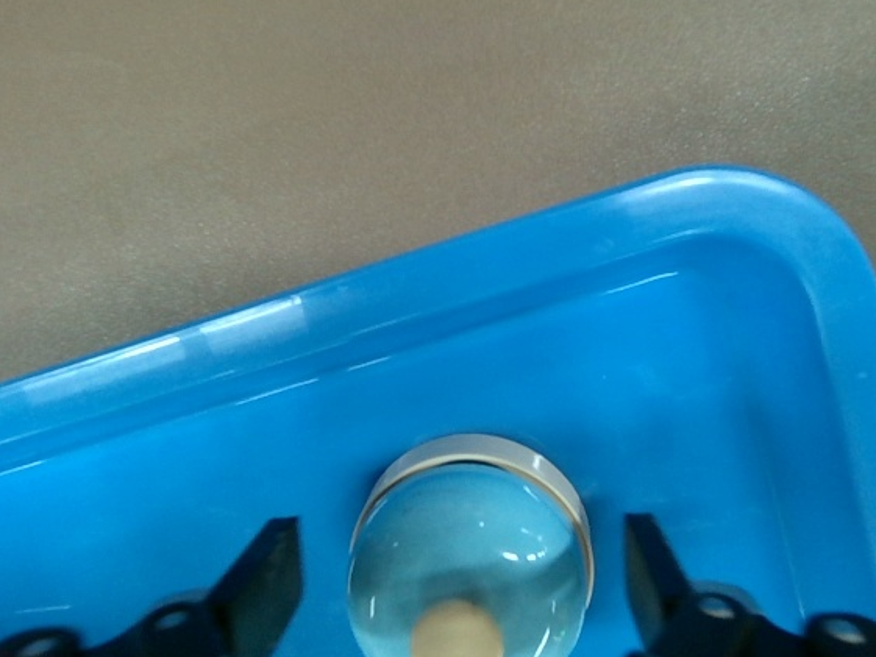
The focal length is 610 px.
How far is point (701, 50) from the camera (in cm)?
14.8
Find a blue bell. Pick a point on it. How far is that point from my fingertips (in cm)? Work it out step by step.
Where the fingertips would meet: pixel (461, 531), depth ≈ 16.4 cm
Blue bell: pixel (472, 559), depth ≈ 13.1 cm
Ahead = object depth - fingertip depth = 13.1 - 16.4 = -3.3 cm
Right of the fingertips ≈ 0.4 cm
Down from the fingertips ≈ -0.6 cm
Total distance = √(ahead² + right² + down²) = √((-3.3)² + 0.4² + (-0.6)²) = 3.4 cm
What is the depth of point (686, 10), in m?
0.147
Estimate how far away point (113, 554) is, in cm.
17.5
